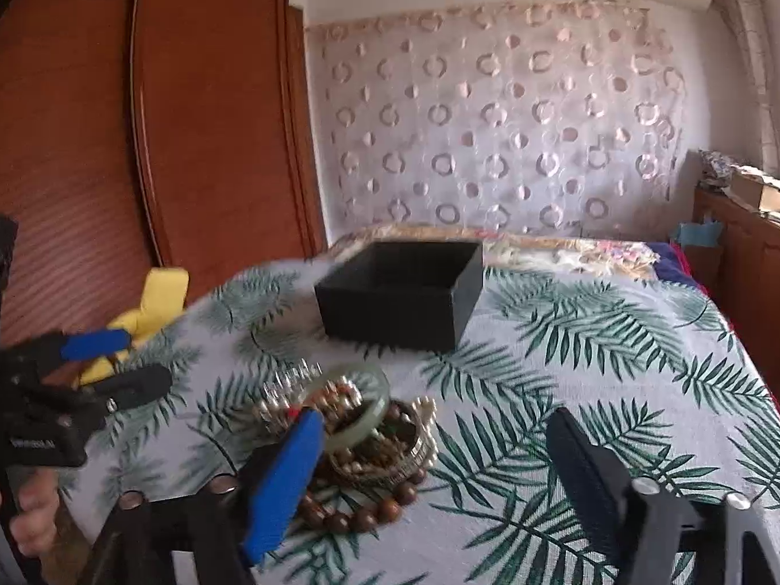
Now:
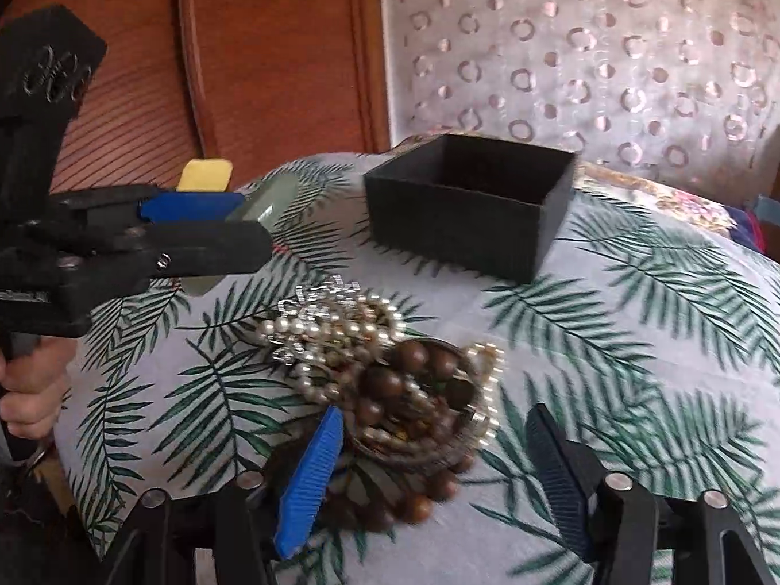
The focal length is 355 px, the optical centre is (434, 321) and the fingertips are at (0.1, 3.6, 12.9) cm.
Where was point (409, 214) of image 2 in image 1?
[352, 313]
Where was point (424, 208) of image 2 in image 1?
[363, 307]
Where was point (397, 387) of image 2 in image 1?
[362, 435]
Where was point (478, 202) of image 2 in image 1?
[403, 298]
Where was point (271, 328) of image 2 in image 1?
[261, 409]
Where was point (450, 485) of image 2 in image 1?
[410, 492]
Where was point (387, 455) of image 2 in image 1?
[361, 477]
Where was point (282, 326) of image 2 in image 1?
[269, 407]
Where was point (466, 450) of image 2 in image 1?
[417, 466]
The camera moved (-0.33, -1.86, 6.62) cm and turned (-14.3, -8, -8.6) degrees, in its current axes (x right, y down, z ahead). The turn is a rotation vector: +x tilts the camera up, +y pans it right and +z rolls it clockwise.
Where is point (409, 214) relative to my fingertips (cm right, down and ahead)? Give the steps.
Same point in image 1: (352, 313)
Lens distortion: small
Corrected for the turn = (352, 313) rotated by (14.3, 8, 8.6) degrees = (410, 214)
Shift in x = 410 − 409 = 1 px, too small to triangulate
Estimated depth ≈ 22.8 cm
Right of the camera ≈ -1.7 cm
Down from the camera ≈ -7.1 cm
Offset = (right, down, depth) − fingertips = (-1.7, -7.1, 22.8) − (0.1, 3.6, 12.9) = (-1.8, -10.7, 9.9) cm
Would the fingertips close on that exact spot? no
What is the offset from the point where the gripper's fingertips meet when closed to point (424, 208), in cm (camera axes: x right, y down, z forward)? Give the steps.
Same point in image 1: (363, 307)
Lens distortion: small
Corrected for the turn = (363, 307) rotated by (14.3, 8, 8.6) degrees = (421, 210)
Shift in x = 421 − 424 = -3 px, too small to triangulate
Estimated depth ≈ 21.9 cm
Right of the camera ≈ -0.6 cm
Down from the camera ≈ -7.2 cm
Offset = (right, down, depth) − fingertips = (-0.6, -7.2, 21.9) − (0.1, 3.6, 12.9) = (-0.7, -10.8, 9.0) cm
Would the fingertips close on that exact spot? no
